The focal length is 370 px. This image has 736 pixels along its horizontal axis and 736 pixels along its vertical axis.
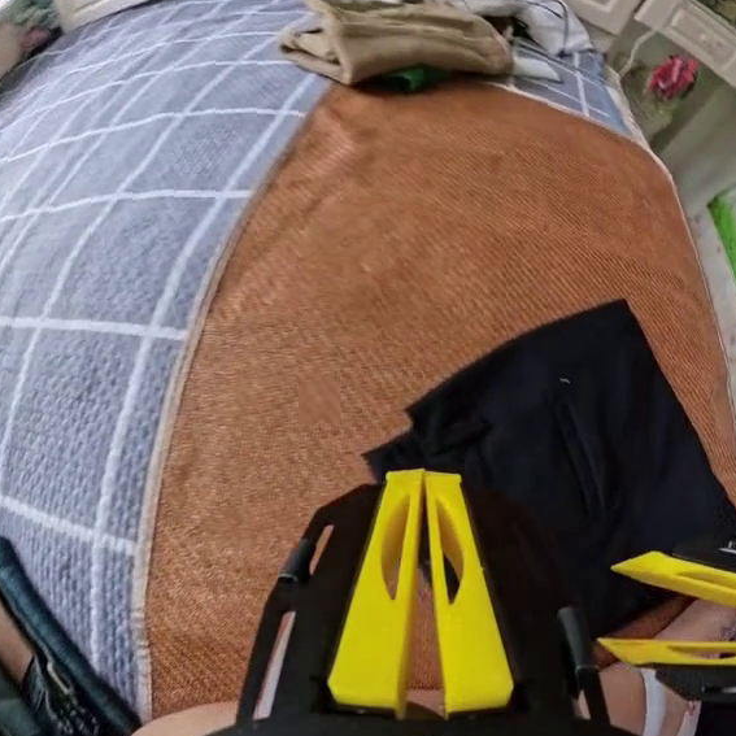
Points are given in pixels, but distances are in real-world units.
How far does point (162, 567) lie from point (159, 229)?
0.711 meters

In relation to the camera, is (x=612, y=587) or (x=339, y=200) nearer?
(x=612, y=587)

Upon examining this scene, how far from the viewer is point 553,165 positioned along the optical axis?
3.202ft

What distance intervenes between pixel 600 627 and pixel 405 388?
1.867ft

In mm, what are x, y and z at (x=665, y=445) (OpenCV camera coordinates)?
(622, 124, 597)

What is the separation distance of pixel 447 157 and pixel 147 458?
980 millimetres

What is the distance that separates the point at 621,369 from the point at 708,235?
10.718ft

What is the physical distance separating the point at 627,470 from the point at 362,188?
0.840m

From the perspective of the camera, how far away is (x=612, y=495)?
1.815 feet

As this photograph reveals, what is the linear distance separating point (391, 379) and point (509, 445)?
0.768 ft

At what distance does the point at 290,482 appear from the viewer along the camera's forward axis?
55.7 cm

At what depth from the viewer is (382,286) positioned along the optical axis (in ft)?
2.361

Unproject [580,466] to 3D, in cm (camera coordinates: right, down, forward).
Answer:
(38.6, 16.2, 57.4)

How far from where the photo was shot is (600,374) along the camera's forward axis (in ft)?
2.130

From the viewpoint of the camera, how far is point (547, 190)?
0.915 m

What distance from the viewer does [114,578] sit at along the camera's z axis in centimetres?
47.1

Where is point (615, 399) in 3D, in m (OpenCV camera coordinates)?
(0.491, 0.036, 0.629)

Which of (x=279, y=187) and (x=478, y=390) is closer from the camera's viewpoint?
(x=478, y=390)

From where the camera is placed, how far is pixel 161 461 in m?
0.557

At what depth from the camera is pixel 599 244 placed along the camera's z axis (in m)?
0.845

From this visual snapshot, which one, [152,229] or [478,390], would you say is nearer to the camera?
[478,390]
